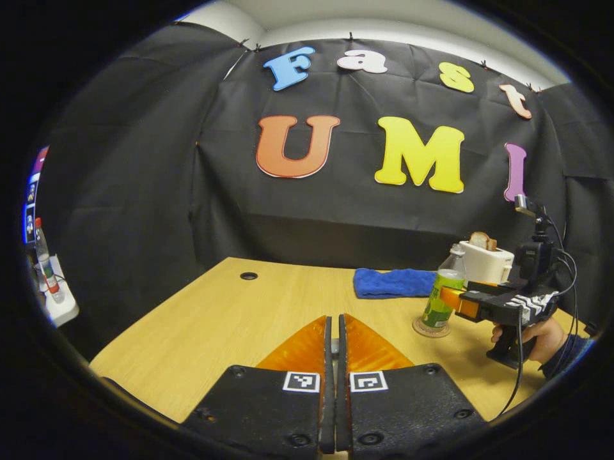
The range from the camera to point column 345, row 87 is 0.647m.
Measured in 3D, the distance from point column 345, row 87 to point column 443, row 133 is 0.454m.
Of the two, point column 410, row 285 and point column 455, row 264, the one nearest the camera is point column 455, row 264.
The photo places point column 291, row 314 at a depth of 0.389m.
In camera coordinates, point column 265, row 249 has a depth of 0.717m.
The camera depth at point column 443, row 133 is 0.561m.
